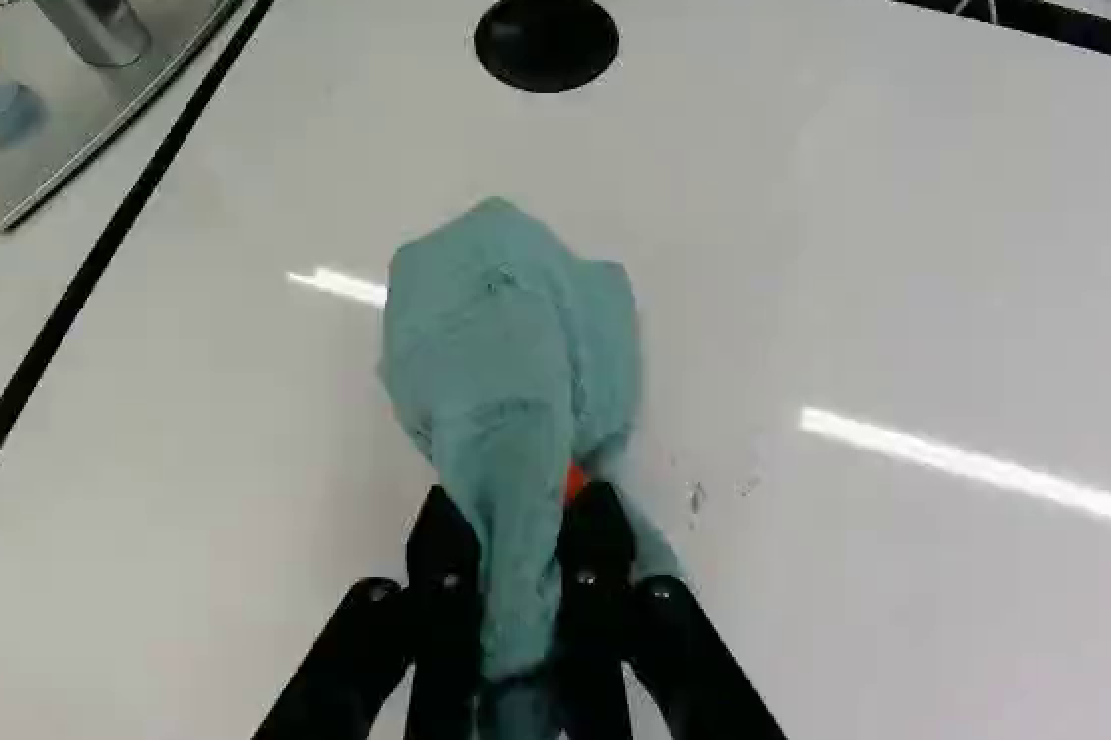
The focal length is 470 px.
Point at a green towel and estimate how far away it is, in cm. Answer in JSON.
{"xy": [506, 320], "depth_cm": 14.2}
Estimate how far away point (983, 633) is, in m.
0.177
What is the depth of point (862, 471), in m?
0.199
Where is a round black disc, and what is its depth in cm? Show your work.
Position in the image: (546, 40)
Opposite edges: (475, 41), (617, 41)
Span in the image = 617 - 475 = 142 px
Real span ~ 8.5 cm
Distance from the camera = focal length * real span / span in the image = 470 * 8.5 / 142 = 28.1 cm
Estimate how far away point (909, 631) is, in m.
0.179
